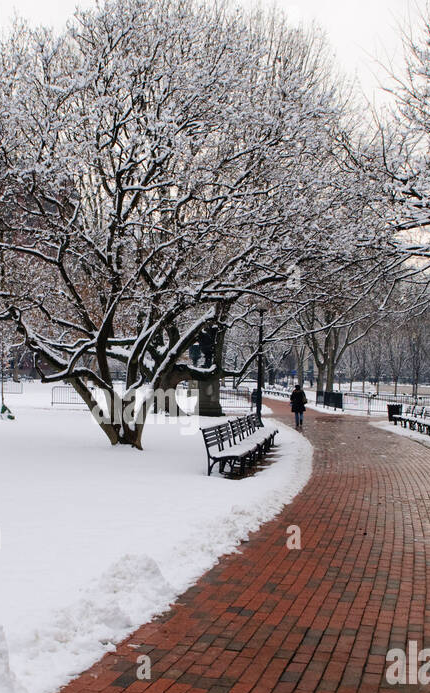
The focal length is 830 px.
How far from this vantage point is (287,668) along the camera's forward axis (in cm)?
562

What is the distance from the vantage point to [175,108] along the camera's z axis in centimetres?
1595

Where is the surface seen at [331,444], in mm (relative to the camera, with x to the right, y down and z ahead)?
(3325, 2832, 23900)

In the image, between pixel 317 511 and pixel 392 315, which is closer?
pixel 317 511

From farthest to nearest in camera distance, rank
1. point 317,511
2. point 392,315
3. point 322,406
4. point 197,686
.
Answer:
point 322,406, point 392,315, point 317,511, point 197,686

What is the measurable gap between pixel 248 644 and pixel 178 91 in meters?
12.1

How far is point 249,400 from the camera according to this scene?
43647mm

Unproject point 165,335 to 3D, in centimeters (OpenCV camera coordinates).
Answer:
(-154, -31, 2569)

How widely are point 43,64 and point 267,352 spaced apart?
39318 mm

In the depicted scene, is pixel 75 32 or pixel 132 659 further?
pixel 75 32

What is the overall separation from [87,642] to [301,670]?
1.57 m

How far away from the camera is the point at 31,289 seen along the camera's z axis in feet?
66.9

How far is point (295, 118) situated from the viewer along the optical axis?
56.9 feet

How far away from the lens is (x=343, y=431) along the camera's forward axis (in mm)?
29320

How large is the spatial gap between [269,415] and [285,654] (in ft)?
104

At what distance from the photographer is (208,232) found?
54.0ft

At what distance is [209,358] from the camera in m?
25.9

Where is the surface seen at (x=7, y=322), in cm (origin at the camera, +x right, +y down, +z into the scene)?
(-492, -57, 1951)

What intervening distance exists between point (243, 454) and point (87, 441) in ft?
22.0

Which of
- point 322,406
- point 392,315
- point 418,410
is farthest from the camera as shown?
point 322,406

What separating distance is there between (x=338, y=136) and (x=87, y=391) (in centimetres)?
842

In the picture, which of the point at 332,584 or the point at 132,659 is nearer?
the point at 132,659

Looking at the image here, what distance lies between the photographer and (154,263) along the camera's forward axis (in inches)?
713
